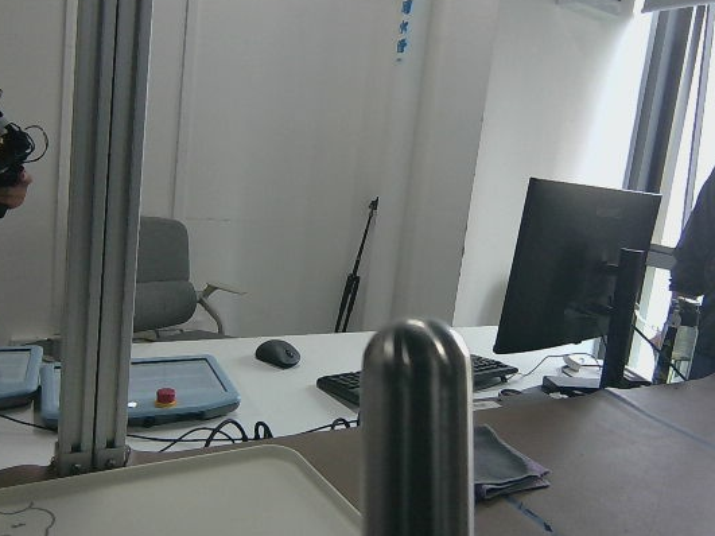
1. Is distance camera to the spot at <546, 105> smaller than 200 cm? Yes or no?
No
